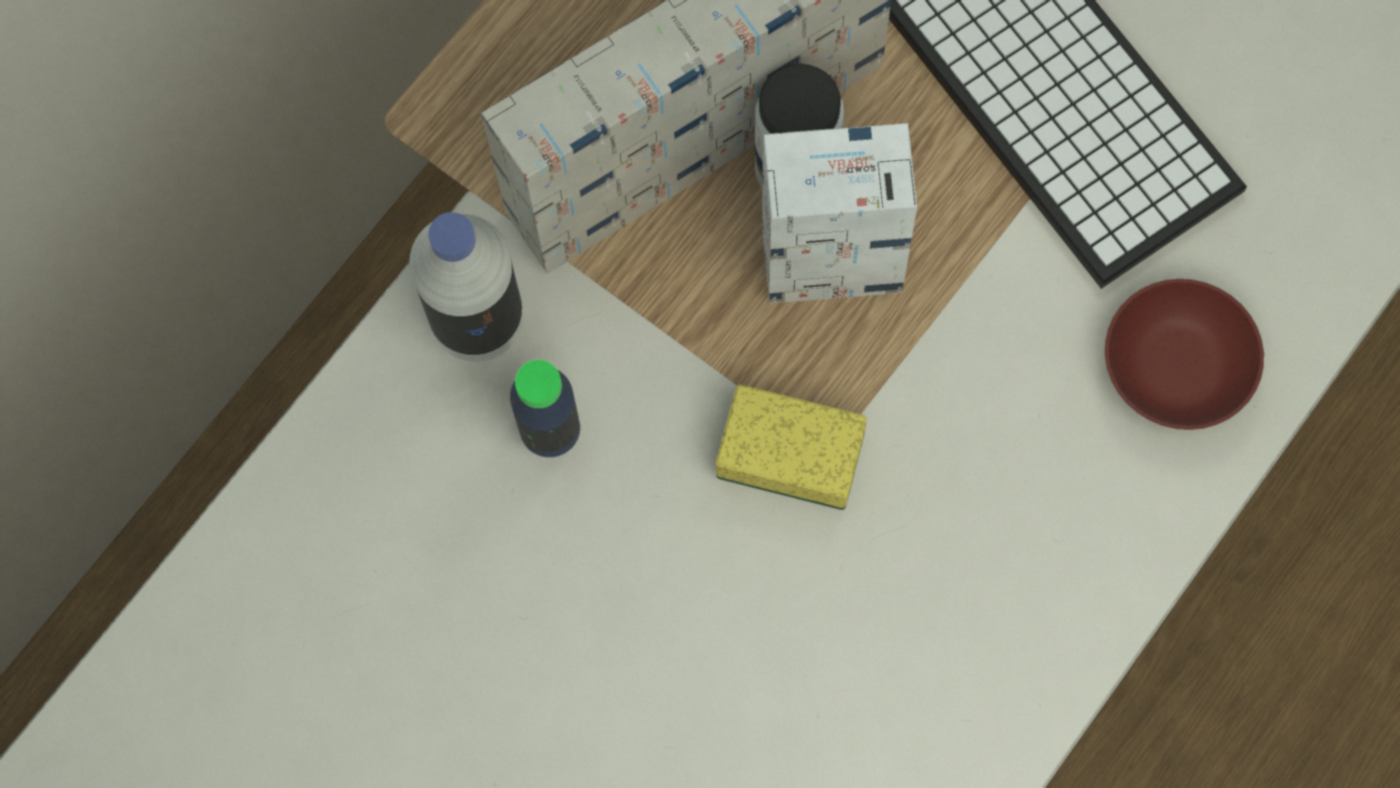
(1) How far into the scene is the bottle @ (545, 409), counting from the camera? Tell me briefly.
Solution: The bottle @ (545, 409) has a depth from the camera of 1.73 meters.
(2) How long would a straight line from the sponge @ (790, 447) to the bottle @ (545, 409) be? Tell me briefly.
Solution: The vector from the sponge @ (790, 447) to the bottle @ (545, 409) has a length of 0.17 meters.
(3) how far the box @ (837, 212) from pixel (1294, 314)
Tell me briefly.
Solution: The vector from the box @ (837, 212) to pixel (1294, 314) has a length of 0.37 meters.
(4) What depth would a depth sensor at the camera report for the sponge @ (790, 447)? Tell me briefly.
Solution: The sponge @ (790, 447) lies at roughly 1.77 meters from the camera.
(5) Give me the range from the camera to the box @ (837, 212). Tell me briefly.
Solution: The distance from the camera to the box @ (837, 212) is 1.68 meters.
(6) Give the 3D distance separating pixel (727, 97) and pixel (1183, 165). Tell me briefly.
Solution: Measured point to point, pixel (727, 97) and pixel (1183, 165) are 0.34 meters apart.
(7) does the camera sit more than 3 meters from pixel (727, 97)
Reply YES or NO.
Solution: NO
